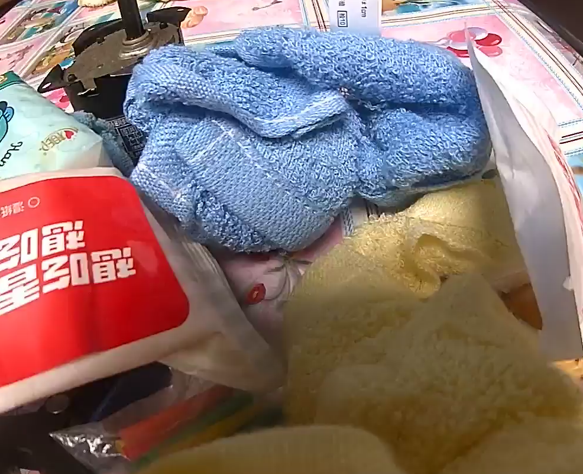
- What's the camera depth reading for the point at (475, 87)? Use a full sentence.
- The distance between the lens and the point at (475, 87) is 0.086m.
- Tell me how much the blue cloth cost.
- The photo can't show its price
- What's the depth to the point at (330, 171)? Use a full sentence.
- In this image, the depth of the point at (330, 171) is roughly 0.107m.
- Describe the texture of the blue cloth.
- It has a looped, fluffy terry texture with a flatter woven band.
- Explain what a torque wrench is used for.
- It tightens nuts and bolts to a specific, controlled torque.
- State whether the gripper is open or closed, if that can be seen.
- Can't tell from this view
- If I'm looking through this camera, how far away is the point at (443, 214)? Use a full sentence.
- The photo places the point at (443, 214) at a depth of 0.107m.
